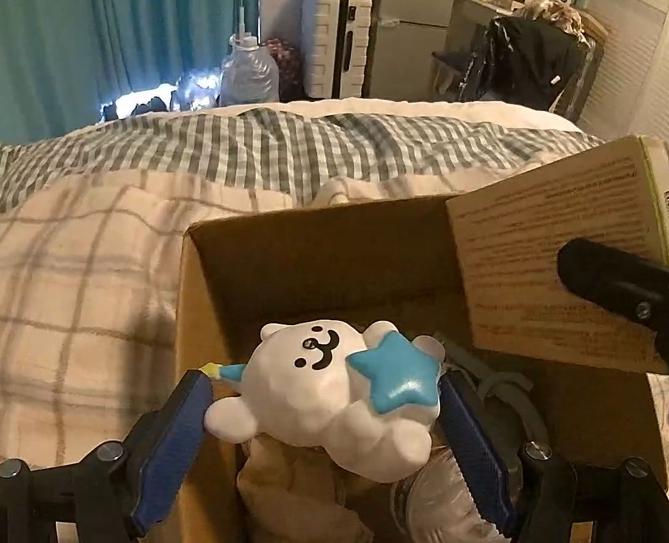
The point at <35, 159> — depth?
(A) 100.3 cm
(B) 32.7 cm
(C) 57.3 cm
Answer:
B
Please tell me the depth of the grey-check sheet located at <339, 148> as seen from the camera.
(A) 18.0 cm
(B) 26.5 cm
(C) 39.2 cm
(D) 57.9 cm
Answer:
C
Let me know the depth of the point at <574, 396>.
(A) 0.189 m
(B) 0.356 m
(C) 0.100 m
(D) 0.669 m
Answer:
A
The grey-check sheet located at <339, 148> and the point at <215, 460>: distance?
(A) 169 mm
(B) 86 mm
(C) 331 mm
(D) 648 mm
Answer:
C
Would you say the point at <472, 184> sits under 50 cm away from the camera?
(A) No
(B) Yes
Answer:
B
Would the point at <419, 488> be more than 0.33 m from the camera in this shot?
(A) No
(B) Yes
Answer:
A
